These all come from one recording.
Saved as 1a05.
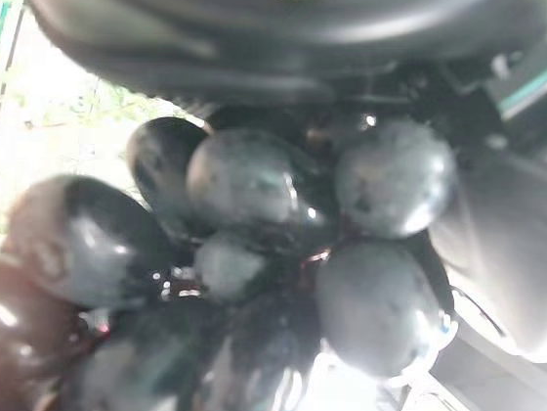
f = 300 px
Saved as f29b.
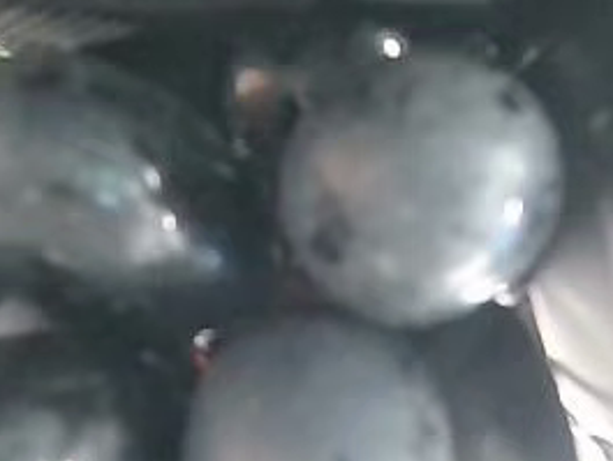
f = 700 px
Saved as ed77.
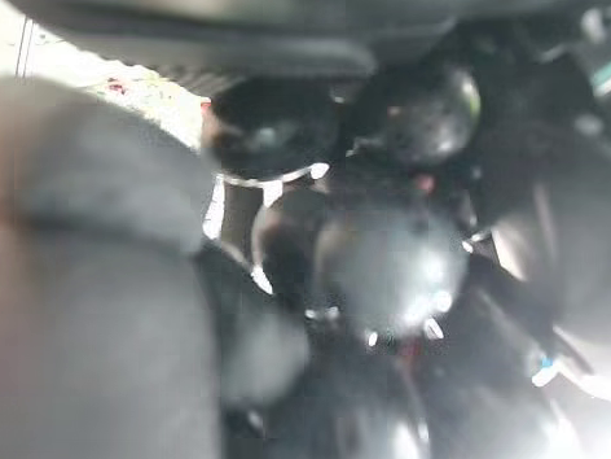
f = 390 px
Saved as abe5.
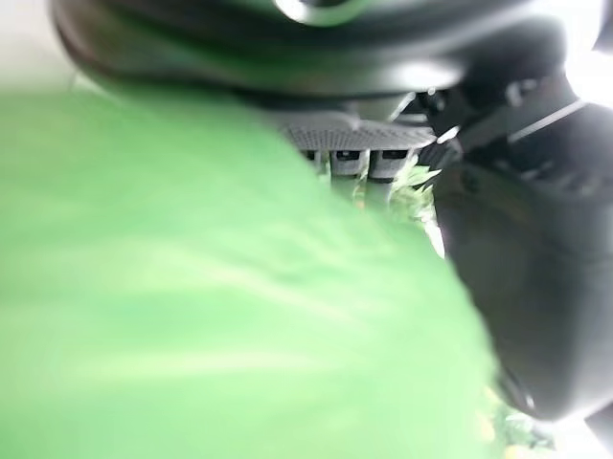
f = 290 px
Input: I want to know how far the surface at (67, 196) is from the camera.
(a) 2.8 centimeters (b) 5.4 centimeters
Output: (b) 5.4 centimeters
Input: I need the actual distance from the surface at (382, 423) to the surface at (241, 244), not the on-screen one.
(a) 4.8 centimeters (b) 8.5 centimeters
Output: (a) 4.8 centimeters
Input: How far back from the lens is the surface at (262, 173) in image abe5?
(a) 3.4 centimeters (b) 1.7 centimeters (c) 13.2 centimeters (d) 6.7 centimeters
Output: (d) 6.7 centimeters
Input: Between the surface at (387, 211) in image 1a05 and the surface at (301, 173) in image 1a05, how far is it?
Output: 2.2 centimeters
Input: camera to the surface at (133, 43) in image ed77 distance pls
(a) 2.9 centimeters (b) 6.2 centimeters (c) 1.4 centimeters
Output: (b) 6.2 centimeters
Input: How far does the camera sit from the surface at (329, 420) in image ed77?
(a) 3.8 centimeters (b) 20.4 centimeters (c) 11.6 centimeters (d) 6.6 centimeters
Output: (d) 6.6 centimeters
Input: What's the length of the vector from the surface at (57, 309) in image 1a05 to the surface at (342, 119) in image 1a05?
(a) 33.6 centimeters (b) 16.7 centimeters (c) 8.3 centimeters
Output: (c) 8.3 centimeters
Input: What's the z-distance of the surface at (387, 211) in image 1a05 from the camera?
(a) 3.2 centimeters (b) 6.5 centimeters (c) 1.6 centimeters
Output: (b) 6.5 centimeters
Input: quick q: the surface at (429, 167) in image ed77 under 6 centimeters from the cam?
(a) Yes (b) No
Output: (b) No
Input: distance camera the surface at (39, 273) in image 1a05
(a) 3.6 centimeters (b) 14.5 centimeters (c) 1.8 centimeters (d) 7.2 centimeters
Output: (d) 7.2 centimeters
